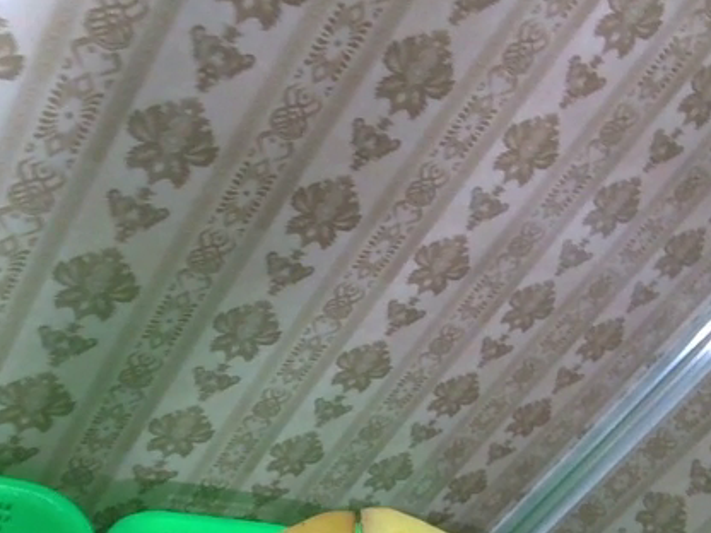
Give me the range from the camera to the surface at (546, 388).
32 in from the camera.
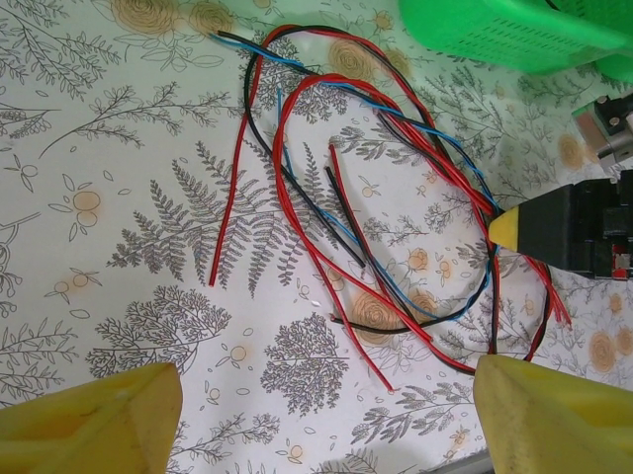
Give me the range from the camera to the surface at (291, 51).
11 in from the camera.
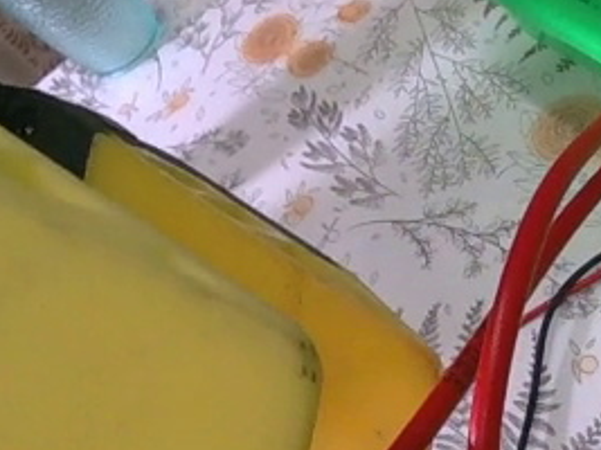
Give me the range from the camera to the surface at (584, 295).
13 in from the camera.
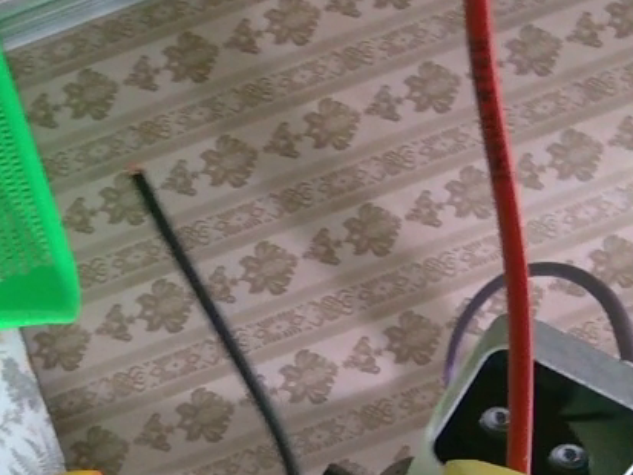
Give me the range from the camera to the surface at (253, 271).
29 in from the camera.
